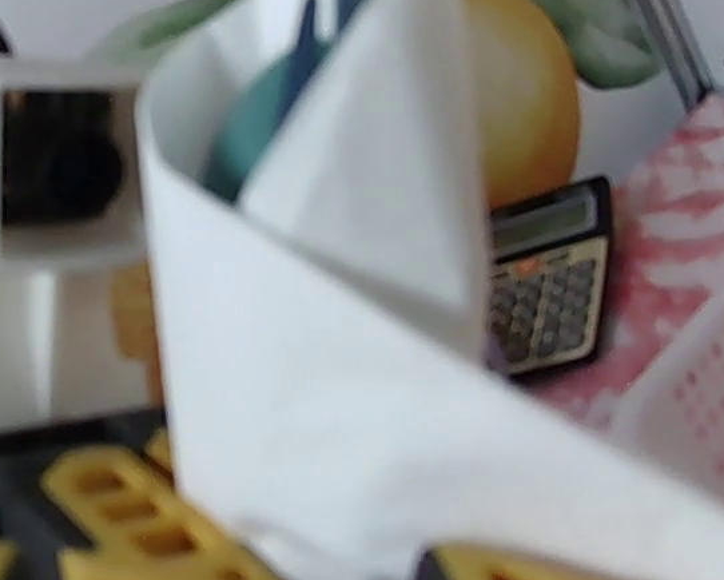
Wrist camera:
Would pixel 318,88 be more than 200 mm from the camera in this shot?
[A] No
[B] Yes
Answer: [A]
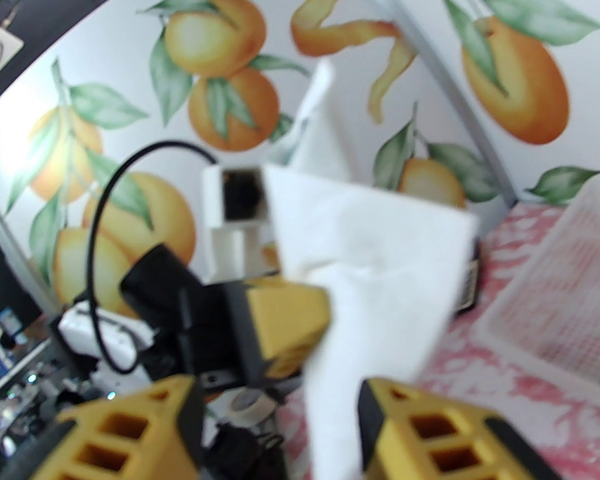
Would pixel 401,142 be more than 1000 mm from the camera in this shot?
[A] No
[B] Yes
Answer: [A]
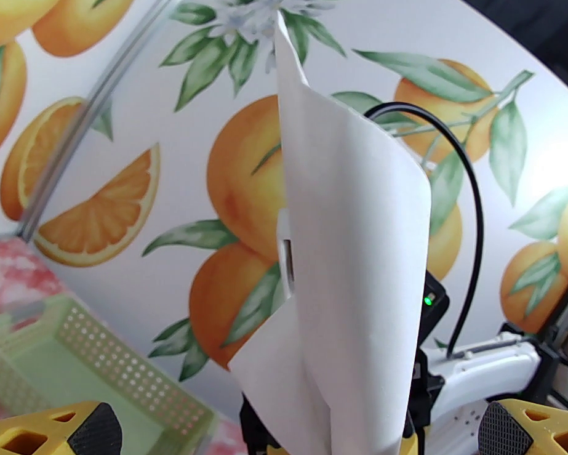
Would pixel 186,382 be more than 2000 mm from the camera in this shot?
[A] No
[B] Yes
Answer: [A]
